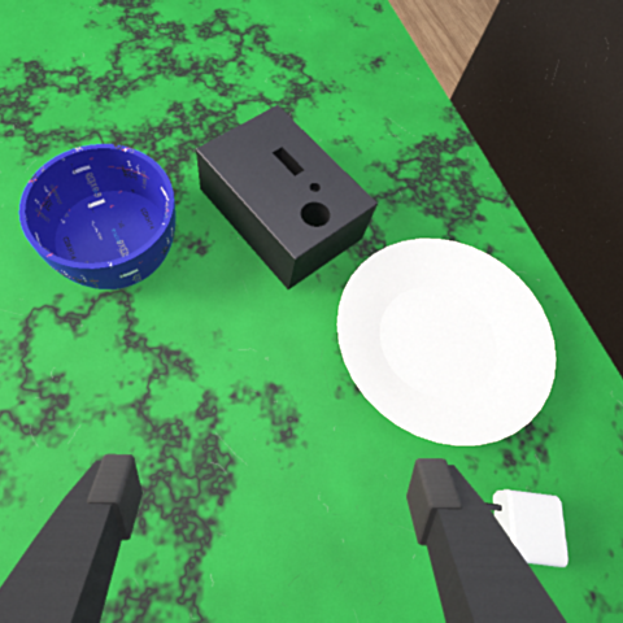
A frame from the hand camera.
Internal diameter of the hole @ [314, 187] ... 8 mm
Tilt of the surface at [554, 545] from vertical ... 90°
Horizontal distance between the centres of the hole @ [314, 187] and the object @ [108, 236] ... 156 mm
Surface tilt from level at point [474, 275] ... 24°
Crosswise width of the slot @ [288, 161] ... 10 mm
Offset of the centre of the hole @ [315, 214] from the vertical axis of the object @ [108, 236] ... 154 mm
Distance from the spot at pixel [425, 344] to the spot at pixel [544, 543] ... 142 mm
